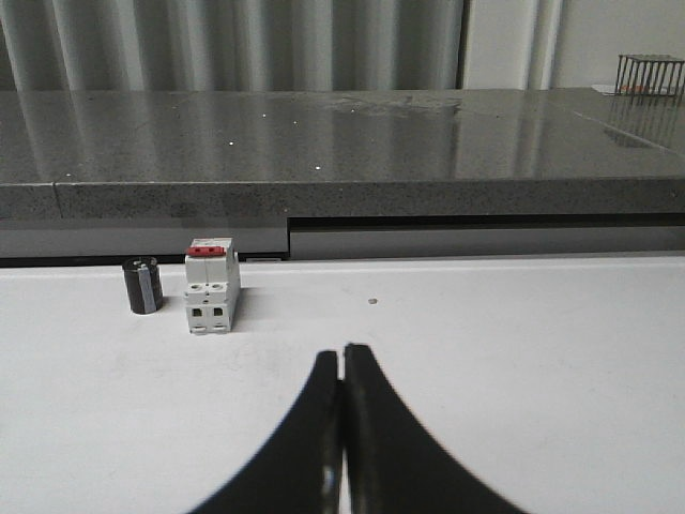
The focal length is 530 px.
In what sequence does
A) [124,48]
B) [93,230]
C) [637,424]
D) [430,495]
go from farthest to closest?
[124,48] → [93,230] → [637,424] → [430,495]

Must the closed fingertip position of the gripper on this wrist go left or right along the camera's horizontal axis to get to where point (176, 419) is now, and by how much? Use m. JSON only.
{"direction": "left", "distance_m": 0.117}

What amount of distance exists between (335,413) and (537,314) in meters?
0.444

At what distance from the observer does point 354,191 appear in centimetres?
54.7

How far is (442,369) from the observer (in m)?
0.416

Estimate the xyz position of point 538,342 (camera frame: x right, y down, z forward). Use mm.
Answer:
(169, 83, 449)

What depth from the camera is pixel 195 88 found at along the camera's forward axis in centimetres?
105.0

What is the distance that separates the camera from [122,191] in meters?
0.541

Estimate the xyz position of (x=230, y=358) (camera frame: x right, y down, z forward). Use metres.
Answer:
(-0.089, 0.093, 0.432)

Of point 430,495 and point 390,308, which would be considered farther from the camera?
point 390,308

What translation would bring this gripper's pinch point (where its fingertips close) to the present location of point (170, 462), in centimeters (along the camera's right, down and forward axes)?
(-10.9, 10.6, 22.0)

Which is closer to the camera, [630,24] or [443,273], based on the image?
[443,273]

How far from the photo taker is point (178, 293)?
524 millimetres

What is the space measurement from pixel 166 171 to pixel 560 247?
1.462ft

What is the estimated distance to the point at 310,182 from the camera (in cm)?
54.3

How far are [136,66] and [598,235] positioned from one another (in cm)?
87.2

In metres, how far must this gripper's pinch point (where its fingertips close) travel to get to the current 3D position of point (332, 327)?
0.357

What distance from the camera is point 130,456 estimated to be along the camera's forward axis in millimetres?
341

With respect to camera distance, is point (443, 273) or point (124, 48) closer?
point (443, 273)

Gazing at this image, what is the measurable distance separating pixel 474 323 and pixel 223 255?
231 millimetres

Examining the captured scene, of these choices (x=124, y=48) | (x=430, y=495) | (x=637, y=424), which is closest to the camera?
(x=430, y=495)

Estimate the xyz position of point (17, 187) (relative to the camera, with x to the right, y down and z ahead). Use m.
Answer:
(-0.324, -0.057, 0.535)

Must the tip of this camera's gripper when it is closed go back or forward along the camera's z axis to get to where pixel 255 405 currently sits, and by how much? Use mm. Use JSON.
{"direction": "forward", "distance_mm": 266}

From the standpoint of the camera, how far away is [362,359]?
0.353 ft

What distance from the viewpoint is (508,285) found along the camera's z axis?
0.536 m

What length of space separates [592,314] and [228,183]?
37.2cm

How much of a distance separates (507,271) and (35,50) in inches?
38.61
